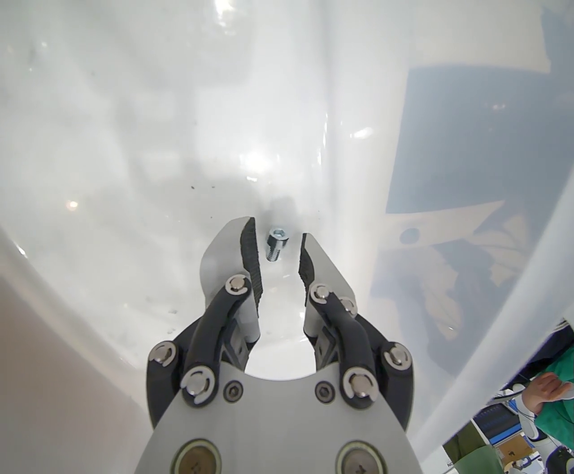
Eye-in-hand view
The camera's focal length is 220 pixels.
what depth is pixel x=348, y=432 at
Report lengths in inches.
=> 2.0 in
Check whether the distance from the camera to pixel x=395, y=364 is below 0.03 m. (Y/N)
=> N
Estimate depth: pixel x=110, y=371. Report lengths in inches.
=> 6.5 in
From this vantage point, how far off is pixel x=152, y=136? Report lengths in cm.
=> 9.1 cm
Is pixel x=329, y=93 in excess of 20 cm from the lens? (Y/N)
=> N
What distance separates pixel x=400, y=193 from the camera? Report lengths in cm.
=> 12.4 cm
